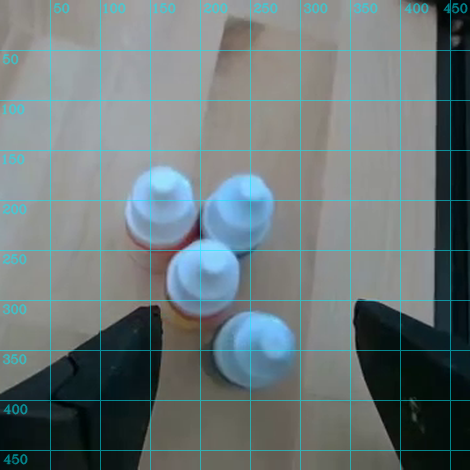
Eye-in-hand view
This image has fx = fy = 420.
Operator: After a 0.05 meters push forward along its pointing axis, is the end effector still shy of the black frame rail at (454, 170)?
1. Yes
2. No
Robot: 1
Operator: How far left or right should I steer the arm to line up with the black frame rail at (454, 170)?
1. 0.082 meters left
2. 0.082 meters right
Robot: 2
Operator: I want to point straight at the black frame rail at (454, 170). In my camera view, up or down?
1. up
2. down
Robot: 1
